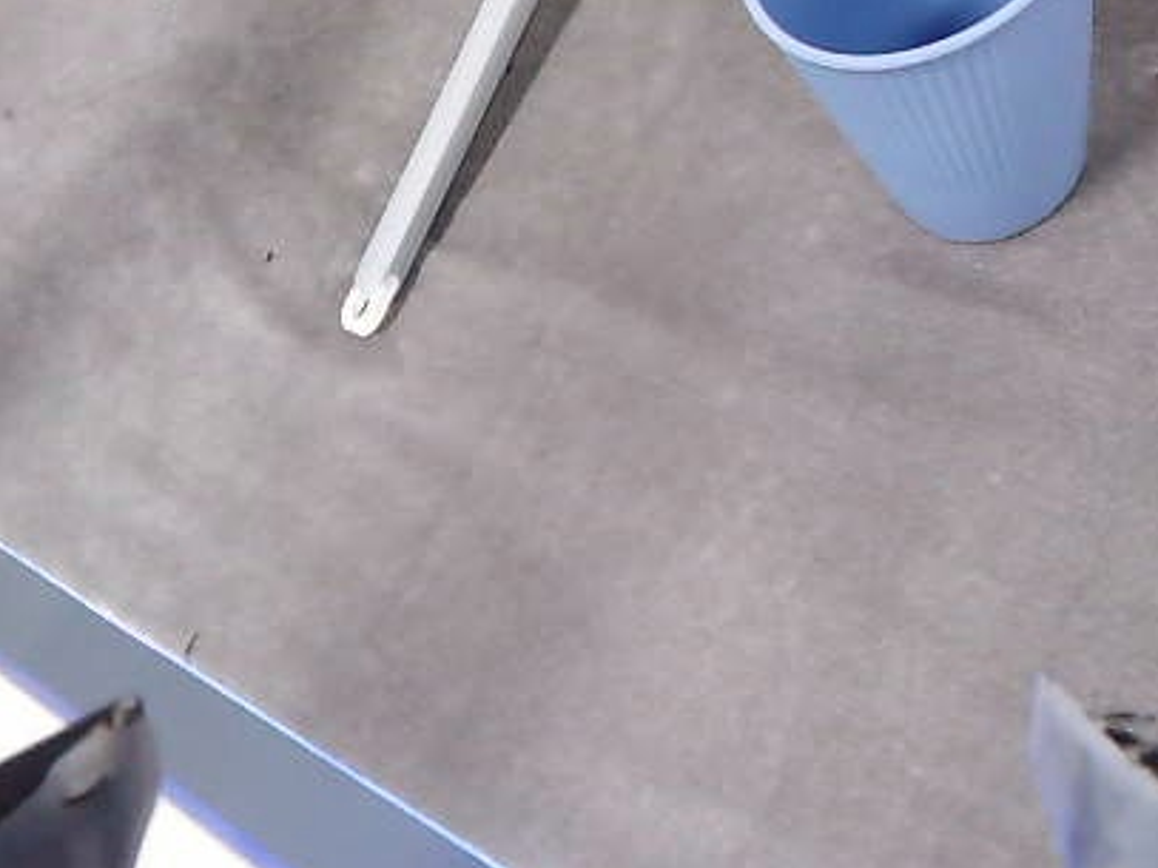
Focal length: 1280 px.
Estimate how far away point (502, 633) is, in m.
0.410
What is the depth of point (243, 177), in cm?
53.3
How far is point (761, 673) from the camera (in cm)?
36.9
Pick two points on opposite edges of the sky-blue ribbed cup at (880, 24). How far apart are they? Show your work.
Real size ≈ 7.9 cm
Endpoints: (758, 24), (1091, 24)
Size in the image = 1091 - 758 = 333 px
